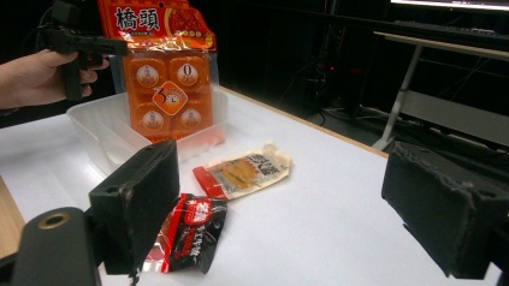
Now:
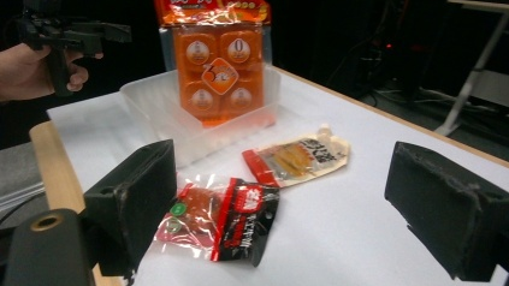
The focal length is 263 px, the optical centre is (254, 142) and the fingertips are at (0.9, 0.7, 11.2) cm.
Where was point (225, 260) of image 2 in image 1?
[175, 270]
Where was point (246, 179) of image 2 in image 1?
[195, 194]
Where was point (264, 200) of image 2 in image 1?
[212, 211]
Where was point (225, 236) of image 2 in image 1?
[175, 248]
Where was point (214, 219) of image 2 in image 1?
[165, 232]
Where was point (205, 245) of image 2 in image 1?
[155, 258]
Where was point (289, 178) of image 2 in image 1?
[236, 190]
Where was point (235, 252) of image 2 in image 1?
[184, 261]
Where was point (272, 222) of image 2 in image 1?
[220, 232]
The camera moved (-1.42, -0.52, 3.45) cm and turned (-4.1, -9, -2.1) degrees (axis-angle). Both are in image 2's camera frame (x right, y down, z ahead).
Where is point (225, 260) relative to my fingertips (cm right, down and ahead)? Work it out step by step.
Match in image 1: (175, 270)
Lens distortion: small
Corrected for the turn = (175, 270) rotated by (4.1, 9, 2.1) degrees = (216, 242)
Shift in y = 242 - 260 = -18 px
Pixels from centre = 242 - 142 = 100 px
Depth = (focal length * move down - pixels from centre * move ahead) / shift = (263 * (-0.52) - 100 * 3.45) / (-18) = (-136.76 - 345) / (-18) = -481.76 / (-18) = 26.8 cm
Right of the camera = (x - centre x) * depth / focal length = (225 - 254) * 26.8 / 263 = -3.0 cm
Down from the camera = (y - centre y) * depth / focal length = (260 - 142) * 26.8 / 263 = 12.0 cm
Offset = (right, down, depth) - fingertips = (-3.0, 12.0, 26.8) - (0.9, 0.7, 11.2) = (-3.9, 11.3, 15.6) cm
Is that point where the fingertips would close? no
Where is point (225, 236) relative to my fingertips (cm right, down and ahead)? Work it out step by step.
Match in image 1: (175, 248)
Lens distortion: small
Corrected for the turn = (175, 248) rotated by (4.1, 9, 2.1) degrees = (217, 221)
Shift in y = 221 - 236 = -15 px
Pixels from centre = 221 - 142 = 79 px
Depth = (focal length * move down - pixels from centre * move ahead) / shift = (263 * (-0.52) - 79 * 3.45) / (-15) = (-136.76 - 272.55) / (-15) = -409.31 / (-15) = 27.3 cm
Right of the camera = (x - centre x) * depth / focal length = (225 - 254) * 27.3 / 263 = -3.0 cm
Down from the camera = (y - centre y) * depth / focal length = (236 - 142) * 27.3 / 263 = 9.8 cm
Offset = (right, down, depth) - fingertips = (-3.0, 9.8, 27.3) - (0.9, 0.7, 11.2) = (-3.9, 9.1, 16.1) cm
Is that point where the fingertips would close? no
